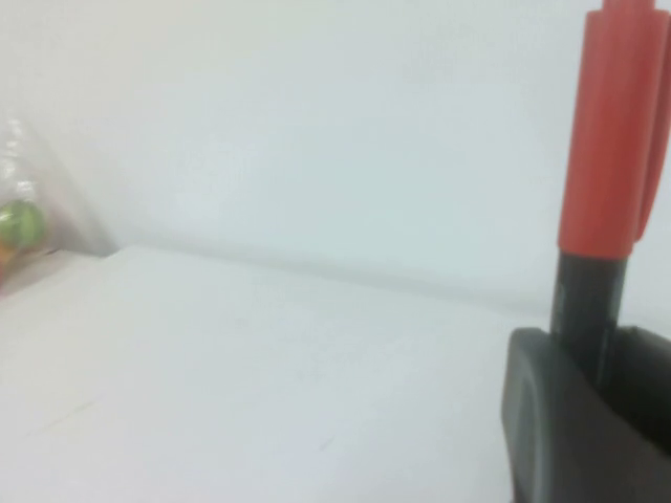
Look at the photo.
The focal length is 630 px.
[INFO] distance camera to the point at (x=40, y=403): 504 mm
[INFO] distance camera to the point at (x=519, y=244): 508 mm
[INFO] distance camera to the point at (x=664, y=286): 477 mm
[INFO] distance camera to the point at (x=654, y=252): 462 mm
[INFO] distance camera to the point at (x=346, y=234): 576 mm
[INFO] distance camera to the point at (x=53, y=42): 620 mm
